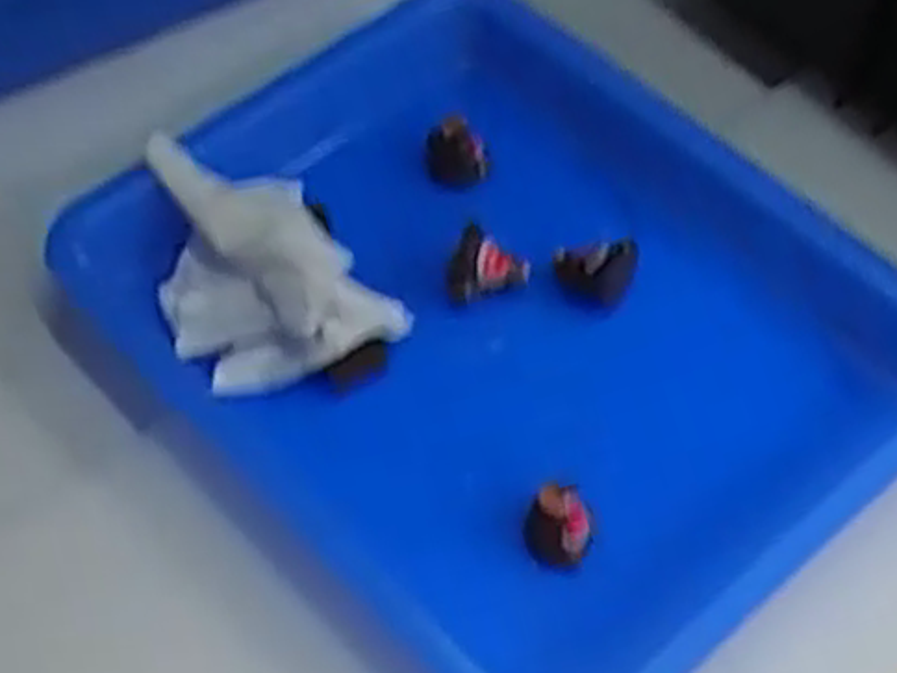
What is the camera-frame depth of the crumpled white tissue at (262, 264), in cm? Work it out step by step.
Edge pixels: (151, 135), (345, 363)
Actual size parallel to the image plane: about 8.4 cm
Size in the image = sqrt((345 - 151)^2 + (363 - 135)^2) = 299 px
Focal length: about 1350 px
Distance from the camera = focal length * actual size / size in the image = 1350 * 8.4 / 299 = 37.9 cm
